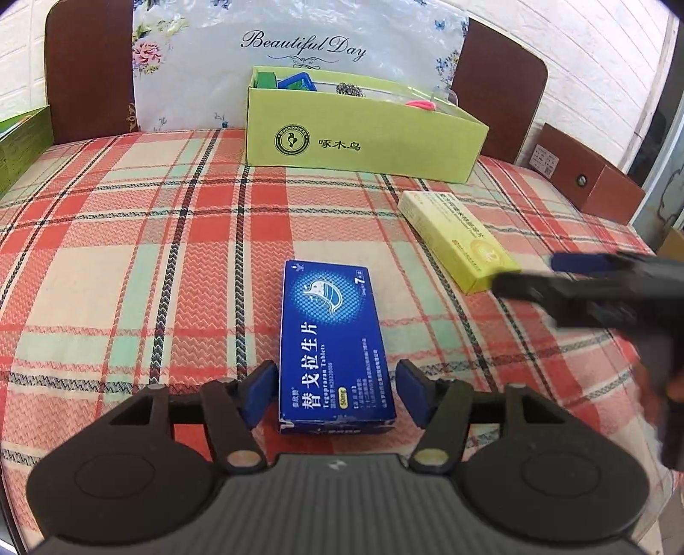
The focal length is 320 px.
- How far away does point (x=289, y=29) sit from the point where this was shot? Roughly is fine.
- 13 inches
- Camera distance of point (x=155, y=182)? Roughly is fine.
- 11 inches
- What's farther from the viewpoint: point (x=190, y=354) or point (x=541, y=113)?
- point (x=541, y=113)
